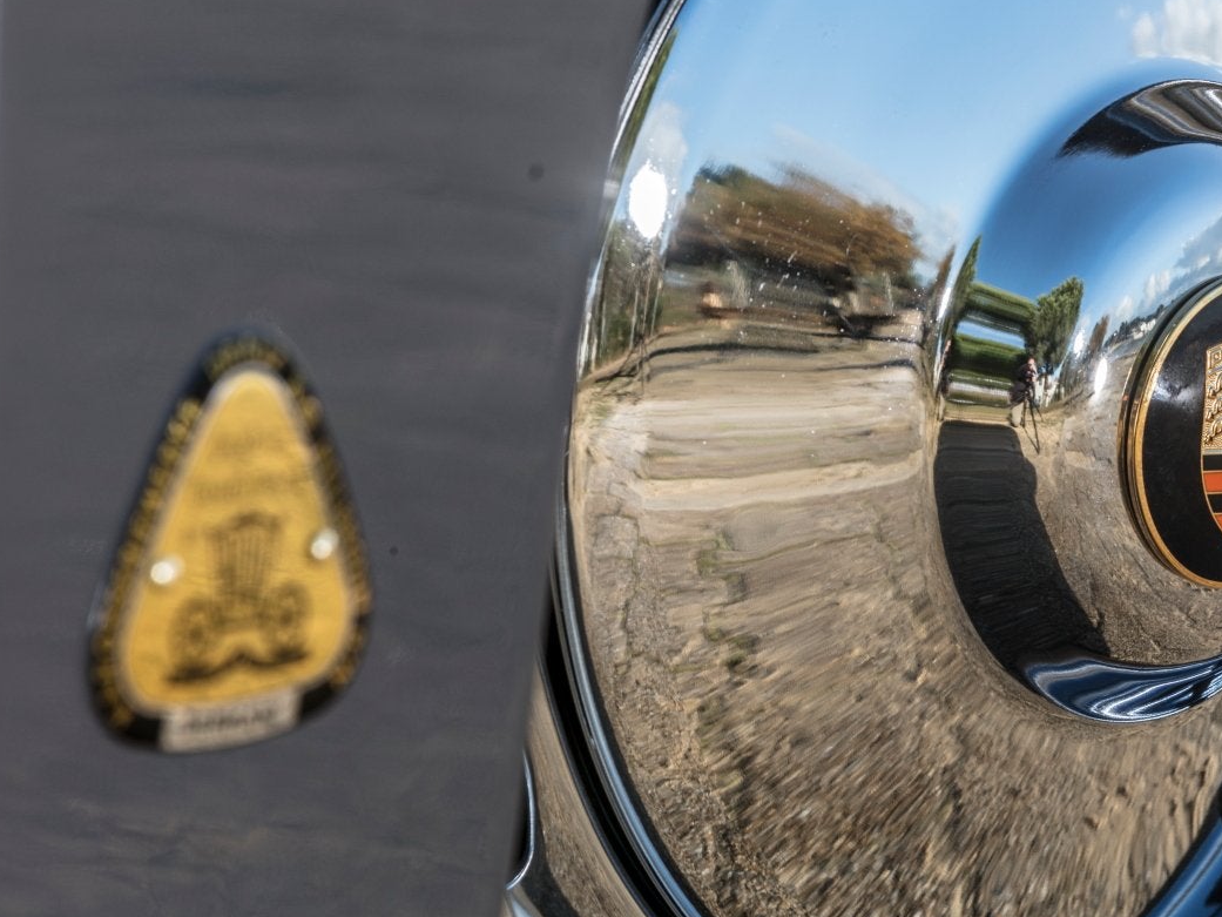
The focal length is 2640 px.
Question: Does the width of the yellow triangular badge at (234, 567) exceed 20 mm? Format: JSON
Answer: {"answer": true}

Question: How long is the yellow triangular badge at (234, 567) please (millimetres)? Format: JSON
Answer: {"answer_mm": 73}

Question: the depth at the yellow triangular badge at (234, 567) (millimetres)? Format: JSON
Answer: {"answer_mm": 475}

